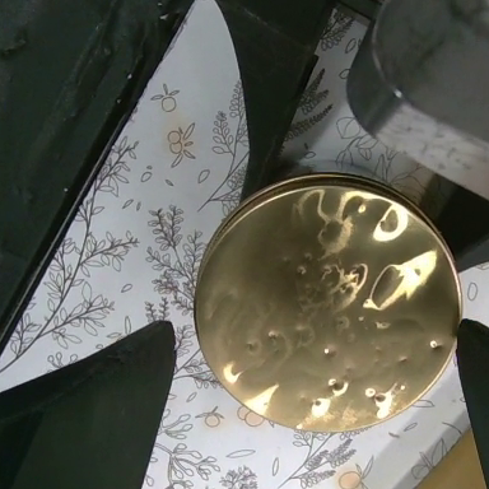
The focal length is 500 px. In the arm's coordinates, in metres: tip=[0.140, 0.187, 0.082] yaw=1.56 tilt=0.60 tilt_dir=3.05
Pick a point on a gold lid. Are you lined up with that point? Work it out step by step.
Gold lid: pixel (329, 293)
Where the gripper would land if it went straight down: (314, 326)
Offset right in the picture ≈ 0.004 m
Offset up in the picture ≈ 0.011 m
Picture right, in the arm's axes = (cos(yaw), sin(yaw)) = (cos(1.56), sin(1.56)) = (0.011, 1.000)
Picture up, in the arm's axes = (-sin(yaw), cos(yaw)) = (-1.000, 0.011)
Move = offset right × picture right + offset up × picture up = 0.004 × (0.011, 1.000) + 0.011 × (-1.000, 0.011) = (-0.011, 0.004) m
Goal = tip + move = (0.140, 0.187) + (-0.011, 0.004) = (0.129, 0.191) m
Length of the move = √((-0.011)² + 0.004²) = 0.012 m
Lined up (within 0.02 m)? 0.012 < 0.02, so yes
